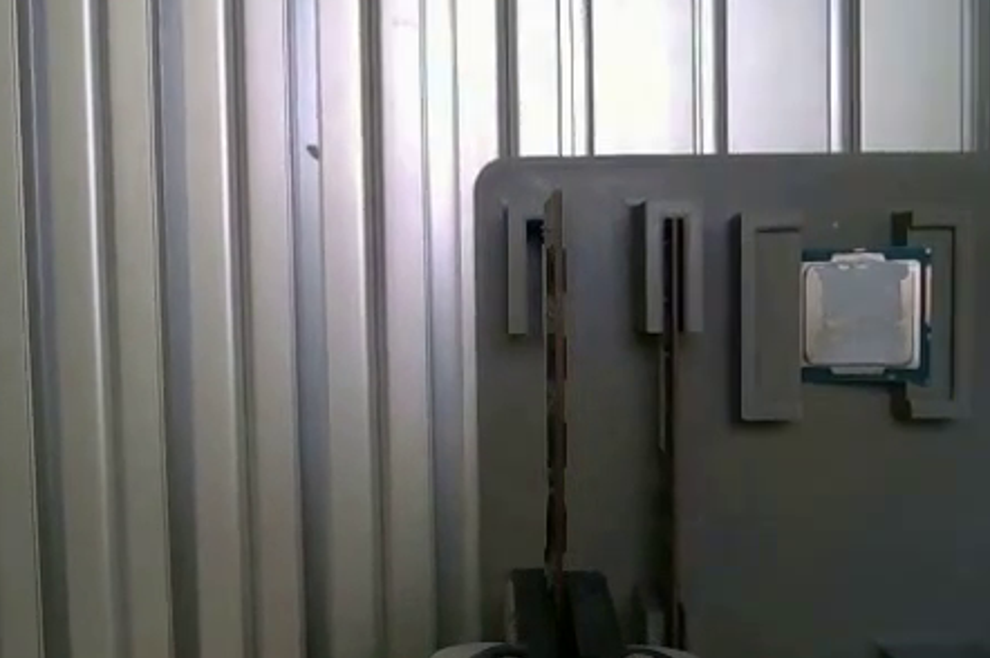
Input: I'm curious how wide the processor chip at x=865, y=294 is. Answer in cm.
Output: Somewhere near 3.3 cm.
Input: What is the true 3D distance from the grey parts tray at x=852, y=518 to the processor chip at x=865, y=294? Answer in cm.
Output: Around 6.6 cm, point to point.
